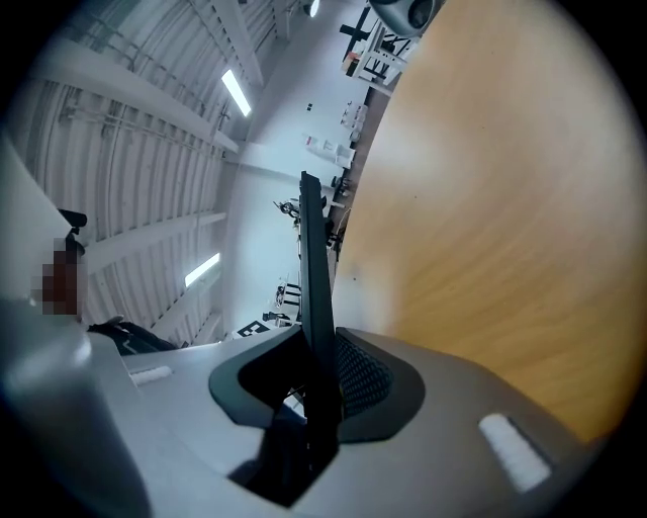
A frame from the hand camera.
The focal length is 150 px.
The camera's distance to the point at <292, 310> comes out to 4.82 m.
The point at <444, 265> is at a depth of 0.11 m.
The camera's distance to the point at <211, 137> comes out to 1.90 m.
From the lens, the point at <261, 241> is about 4.03 m away.
